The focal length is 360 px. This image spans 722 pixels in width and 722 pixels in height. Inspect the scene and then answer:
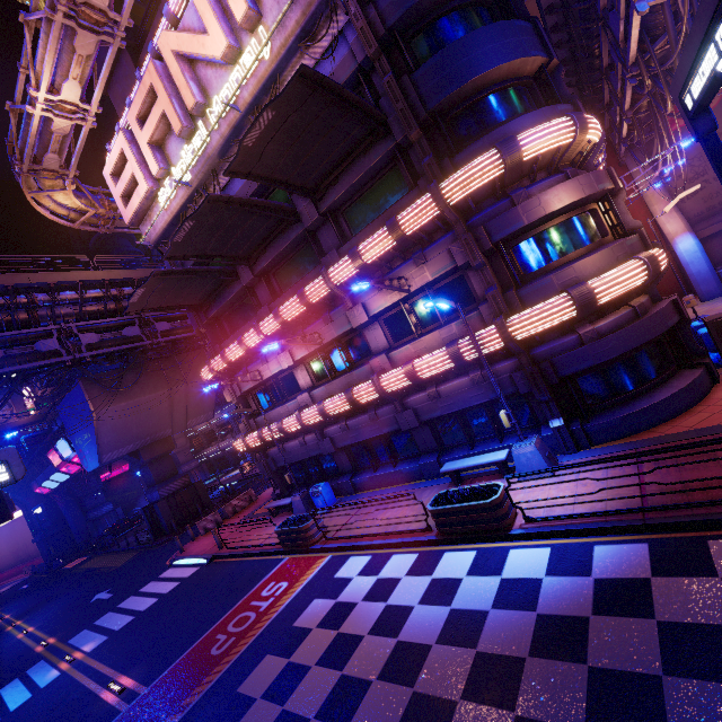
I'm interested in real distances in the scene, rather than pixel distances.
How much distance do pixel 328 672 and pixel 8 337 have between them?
26183 mm

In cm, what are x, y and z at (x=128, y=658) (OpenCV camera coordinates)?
(-793, 1011, 1228)

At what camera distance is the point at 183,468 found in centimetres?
5722

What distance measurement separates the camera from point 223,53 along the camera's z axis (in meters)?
13.4

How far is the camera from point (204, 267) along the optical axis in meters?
16.8

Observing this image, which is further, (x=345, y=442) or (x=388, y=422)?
(x=345, y=442)

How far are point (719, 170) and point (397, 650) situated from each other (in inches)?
410

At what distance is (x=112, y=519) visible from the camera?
4809 cm

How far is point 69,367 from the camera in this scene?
24.6 meters

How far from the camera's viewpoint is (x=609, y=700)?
4.82 meters

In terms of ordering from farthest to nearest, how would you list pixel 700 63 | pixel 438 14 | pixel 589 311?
pixel 438 14 > pixel 589 311 > pixel 700 63

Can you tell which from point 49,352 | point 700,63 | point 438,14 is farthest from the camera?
point 49,352

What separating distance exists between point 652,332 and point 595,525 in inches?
252

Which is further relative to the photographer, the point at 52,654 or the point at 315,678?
the point at 52,654

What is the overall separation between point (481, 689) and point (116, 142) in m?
25.4

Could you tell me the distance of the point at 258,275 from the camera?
1795 centimetres

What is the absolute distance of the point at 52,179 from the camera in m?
21.9

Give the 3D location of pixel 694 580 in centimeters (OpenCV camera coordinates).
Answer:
(541, 356, 586)

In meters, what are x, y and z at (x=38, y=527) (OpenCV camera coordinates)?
(-40.43, 20.89, 45.31)

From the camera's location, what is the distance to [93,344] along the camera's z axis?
24.9 metres

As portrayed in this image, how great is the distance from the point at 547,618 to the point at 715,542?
10.6ft

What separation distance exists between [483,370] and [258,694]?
1061cm

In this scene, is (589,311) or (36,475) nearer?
(589,311)
